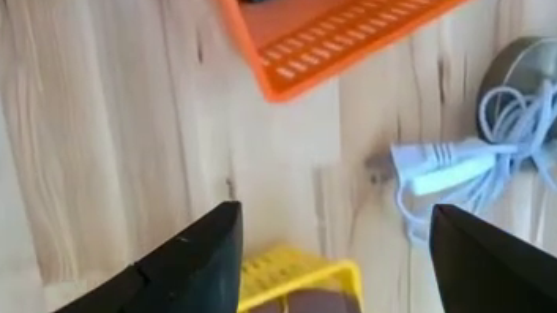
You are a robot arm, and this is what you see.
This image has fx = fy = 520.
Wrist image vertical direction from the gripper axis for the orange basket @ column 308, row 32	Up
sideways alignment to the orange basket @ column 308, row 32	Left: 1 mm
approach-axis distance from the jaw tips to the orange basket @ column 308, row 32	182 mm
